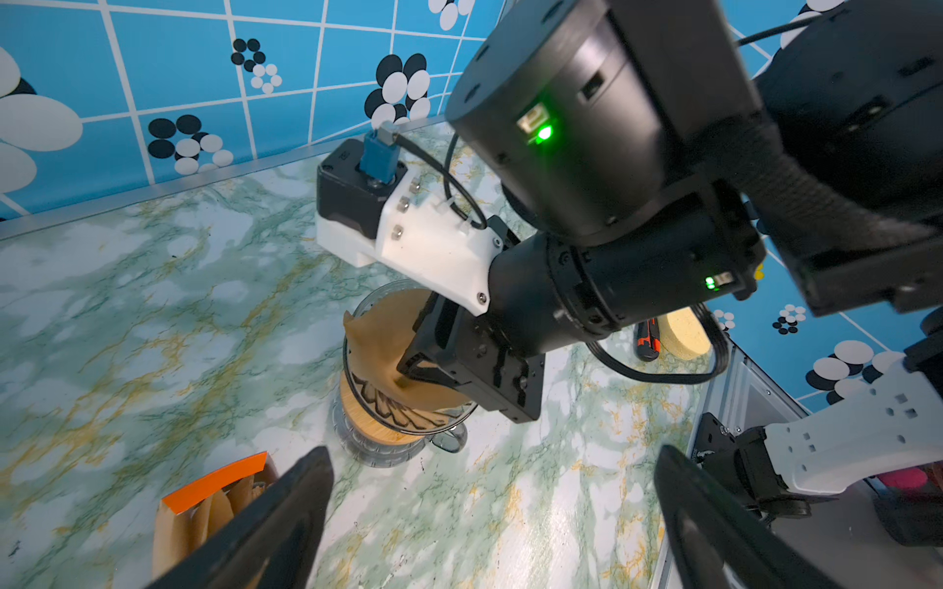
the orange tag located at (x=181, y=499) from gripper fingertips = 22.4 centimetres.
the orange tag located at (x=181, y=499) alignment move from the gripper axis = Left: 18.4 centimetres / down: 11.4 centimetres.
